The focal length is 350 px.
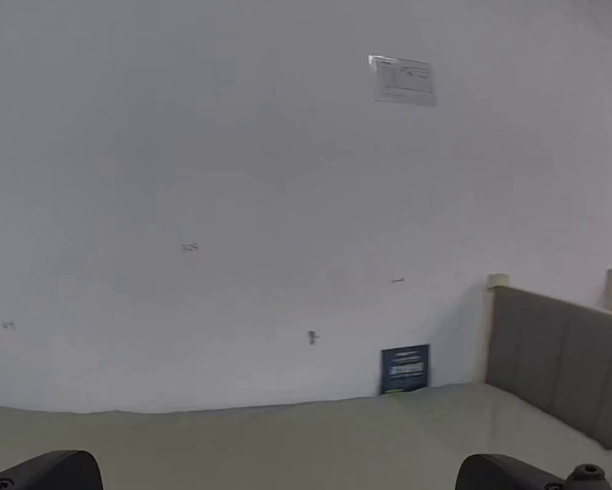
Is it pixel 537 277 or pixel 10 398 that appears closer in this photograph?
pixel 10 398

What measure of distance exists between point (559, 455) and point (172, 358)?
1.025 meters

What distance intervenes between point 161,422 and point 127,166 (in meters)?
0.729

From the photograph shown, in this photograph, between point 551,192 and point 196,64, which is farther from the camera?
point 551,192

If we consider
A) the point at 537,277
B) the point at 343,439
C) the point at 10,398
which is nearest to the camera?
the point at 343,439

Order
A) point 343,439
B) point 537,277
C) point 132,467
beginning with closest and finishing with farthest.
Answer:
point 132,467 → point 343,439 → point 537,277

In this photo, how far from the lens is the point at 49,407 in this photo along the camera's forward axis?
0.852 meters

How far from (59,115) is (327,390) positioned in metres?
1.202

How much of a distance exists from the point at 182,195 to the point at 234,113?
28.1cm

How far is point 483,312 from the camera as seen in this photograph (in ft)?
3.513

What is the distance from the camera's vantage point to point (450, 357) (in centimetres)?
107.3

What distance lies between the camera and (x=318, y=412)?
34.50 inches

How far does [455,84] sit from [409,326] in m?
0.827

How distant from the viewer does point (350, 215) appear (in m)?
1.018

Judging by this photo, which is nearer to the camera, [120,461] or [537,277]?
[120,461]

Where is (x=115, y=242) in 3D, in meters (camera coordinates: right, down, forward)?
(-0.542, -0.019, 0.910)

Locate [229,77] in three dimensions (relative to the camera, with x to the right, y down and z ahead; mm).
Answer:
(-213, -500, 959)

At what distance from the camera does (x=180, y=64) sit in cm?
93.5

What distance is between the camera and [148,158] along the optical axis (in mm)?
925

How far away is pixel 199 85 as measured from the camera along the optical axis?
0.945 meters

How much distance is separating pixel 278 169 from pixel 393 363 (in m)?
0.689

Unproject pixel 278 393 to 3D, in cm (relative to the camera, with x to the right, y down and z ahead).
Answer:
(-7.9, 43.9, 97.8)

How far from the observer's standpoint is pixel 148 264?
3.037ft
